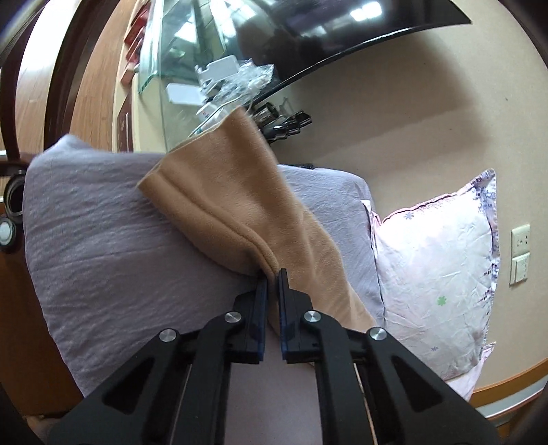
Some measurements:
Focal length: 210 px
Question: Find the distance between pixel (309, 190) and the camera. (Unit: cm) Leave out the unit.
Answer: 24.4

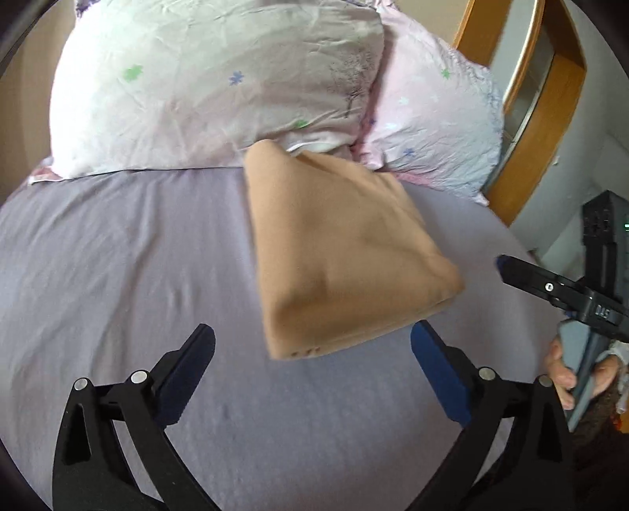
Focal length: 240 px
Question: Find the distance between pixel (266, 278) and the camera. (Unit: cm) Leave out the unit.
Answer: 15.7

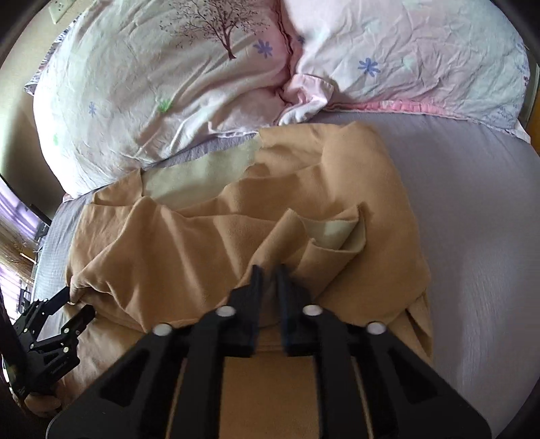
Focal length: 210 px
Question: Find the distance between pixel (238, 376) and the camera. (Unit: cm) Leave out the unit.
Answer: 9.6

